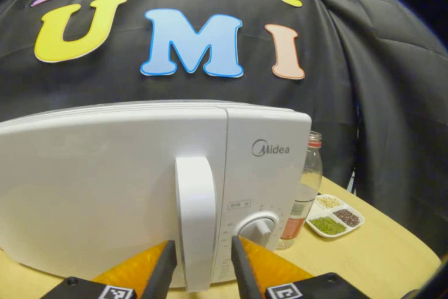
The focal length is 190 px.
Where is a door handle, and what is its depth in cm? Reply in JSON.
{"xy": [196, 219], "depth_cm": 10.4}
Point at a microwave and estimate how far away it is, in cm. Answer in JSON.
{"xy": [89, 189], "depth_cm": 12.0}
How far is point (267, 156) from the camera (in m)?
0.136
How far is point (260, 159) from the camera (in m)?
0.136
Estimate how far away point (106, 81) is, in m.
0.507
